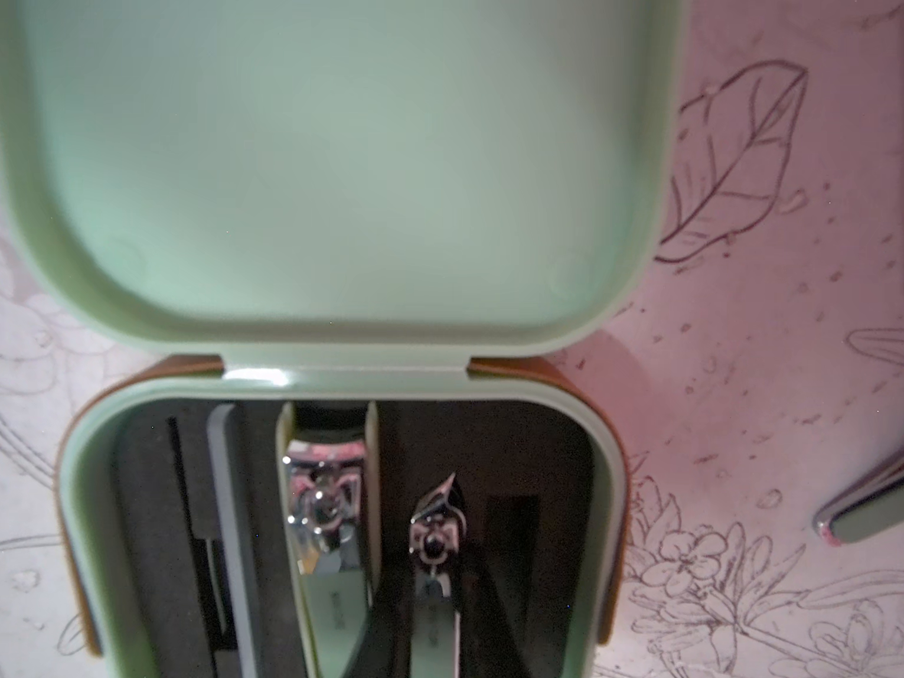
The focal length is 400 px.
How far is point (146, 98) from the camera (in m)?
0.069
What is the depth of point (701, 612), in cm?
11.5
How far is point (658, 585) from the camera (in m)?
0.112
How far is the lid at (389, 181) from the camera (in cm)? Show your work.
Actual size ≈ 11.6 cm
Endpoints: (0, 181), (662, 181)
Apparent size = 662 − 0 = 662 px
Depth = focal length × actual size ÷ apparent size = 400 × 11.6 ÷ 662 = 7.0 cm
